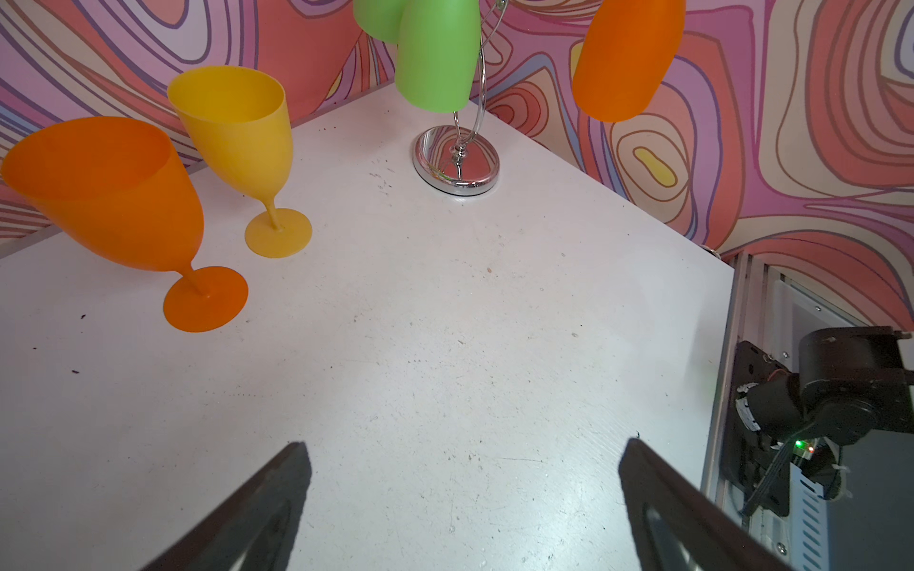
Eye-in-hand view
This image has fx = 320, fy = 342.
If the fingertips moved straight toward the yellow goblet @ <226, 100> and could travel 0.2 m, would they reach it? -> no
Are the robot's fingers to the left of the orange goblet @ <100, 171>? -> no
